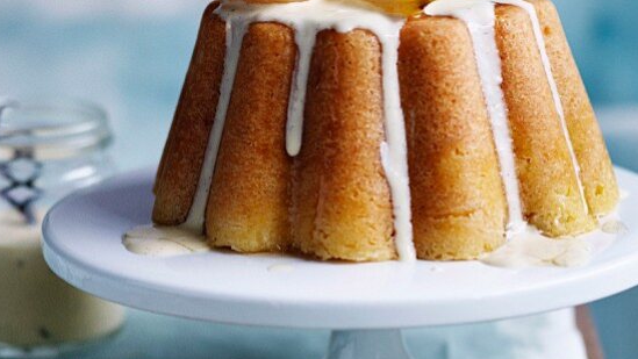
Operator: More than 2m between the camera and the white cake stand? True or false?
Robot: False.
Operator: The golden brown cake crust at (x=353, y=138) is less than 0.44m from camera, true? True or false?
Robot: False.
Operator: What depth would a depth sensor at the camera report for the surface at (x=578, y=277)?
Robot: It's roughly 0.840m from the lens.
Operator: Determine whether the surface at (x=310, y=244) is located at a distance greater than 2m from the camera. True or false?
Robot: False.
